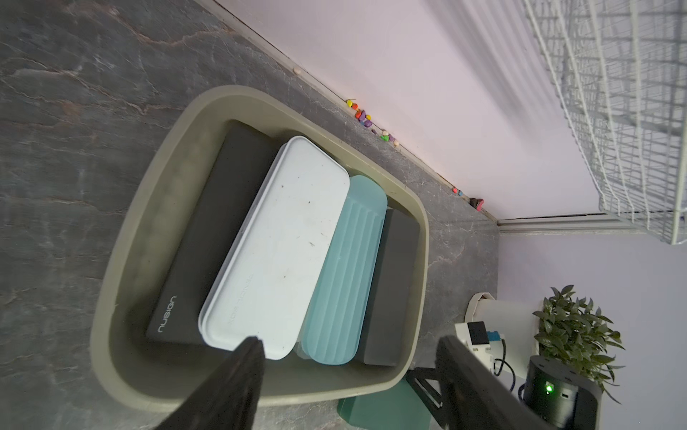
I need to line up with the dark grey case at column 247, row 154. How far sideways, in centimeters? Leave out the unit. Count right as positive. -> -10.4
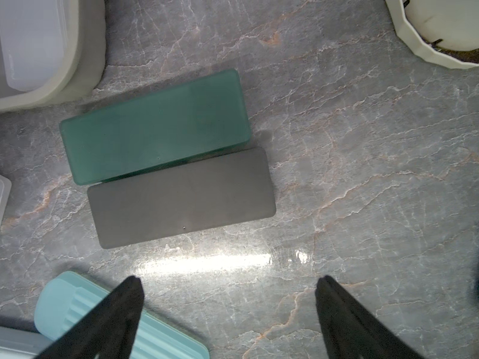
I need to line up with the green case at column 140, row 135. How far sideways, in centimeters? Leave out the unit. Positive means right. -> -8.7
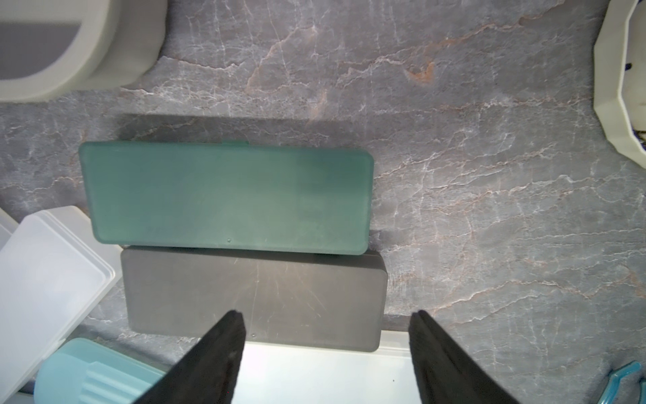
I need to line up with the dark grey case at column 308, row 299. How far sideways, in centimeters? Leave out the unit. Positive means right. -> -1.2
